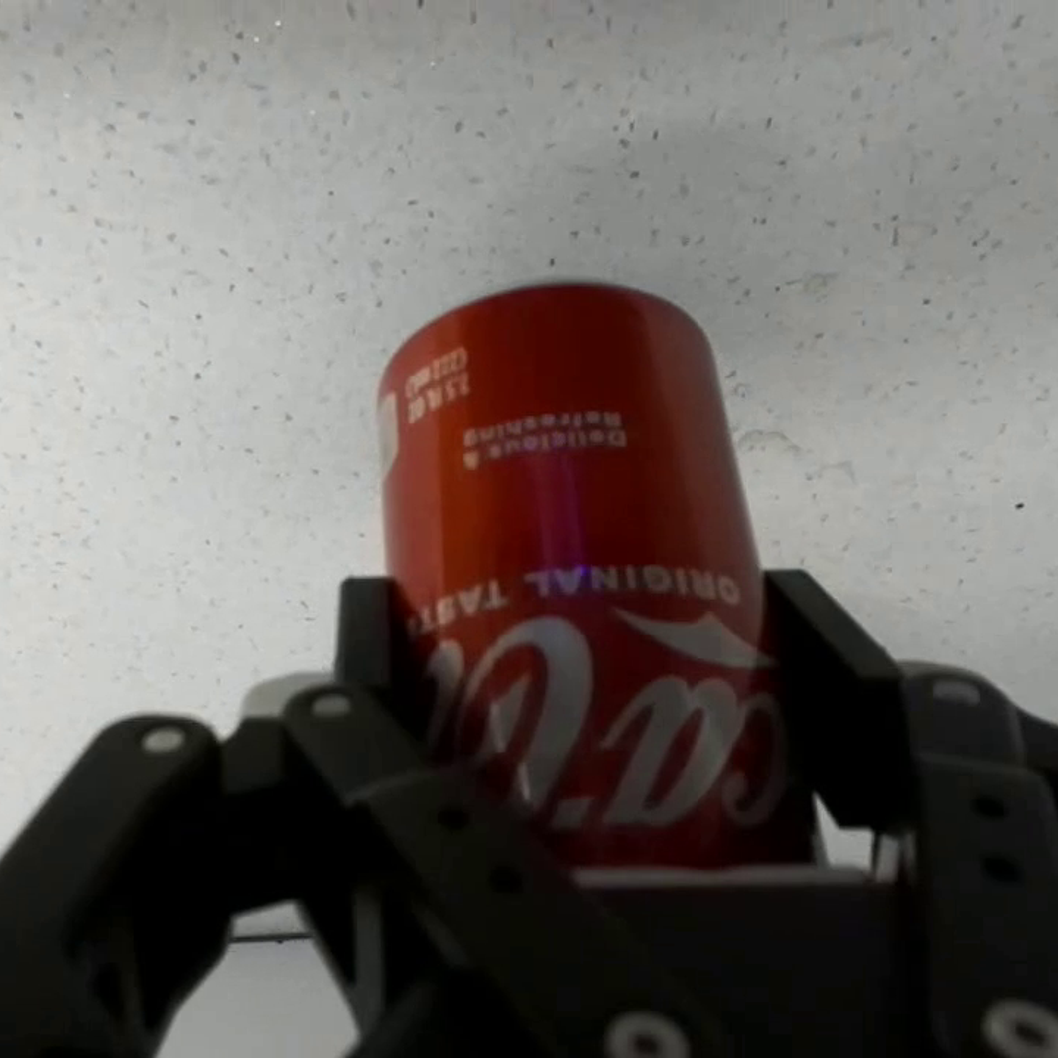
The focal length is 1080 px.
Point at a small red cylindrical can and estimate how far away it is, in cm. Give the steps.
Location: (575, 567)
Edge pixels: (408, 631), (756, 554)
Size in the image = √((756 − 408)² + (631 − 554)²) = 356 px
Real size ≈ 5.1 cm
Distance = focal length × real size ÷ size in the image = 1080 × 5.1 ÷ 356 = 15.5 cm
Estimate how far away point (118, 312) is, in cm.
33.5
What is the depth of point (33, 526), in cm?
39.9
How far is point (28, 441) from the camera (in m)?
0.37
